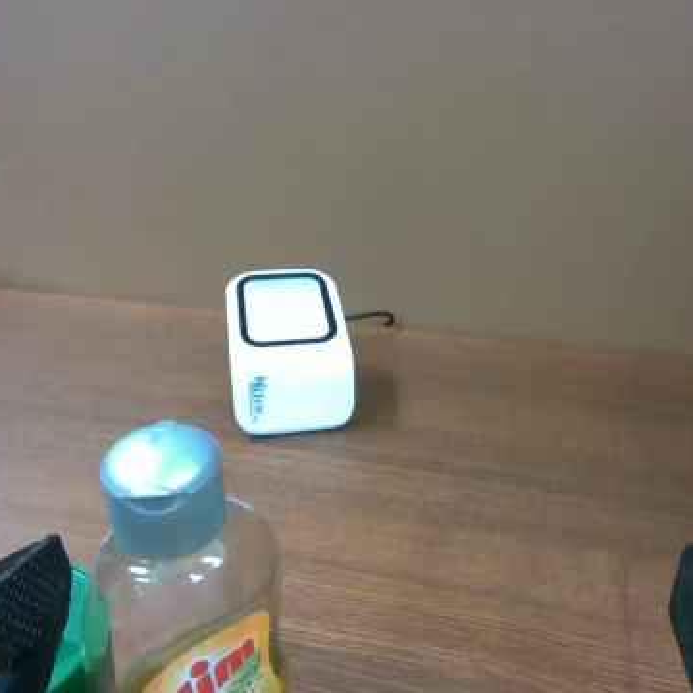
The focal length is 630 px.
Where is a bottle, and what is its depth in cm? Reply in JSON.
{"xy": [181, 599], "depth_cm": 17.0}
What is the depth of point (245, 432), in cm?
47.3
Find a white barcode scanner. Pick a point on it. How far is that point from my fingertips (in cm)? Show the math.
Where the fingertips would meet: at (369, 574), depth ~ 9.5 cm
White barcode scanner: at (289, 345), depth ~ 46.4 cm
Forward = object depth - fingertip depth = 46.4 - 9.5 = 36.9 cm
Right of the fingertips ~ -6.0 cm
Down from the fingertips ~ -3.4 cm
Distance = sqrt(forward**2 + right**2 + down**2) = sqrt(36.9**2 + (-6.0)**2 + (-3.4)**2) = 37.5 cm
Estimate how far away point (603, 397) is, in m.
0.533
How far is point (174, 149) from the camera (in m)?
0.628
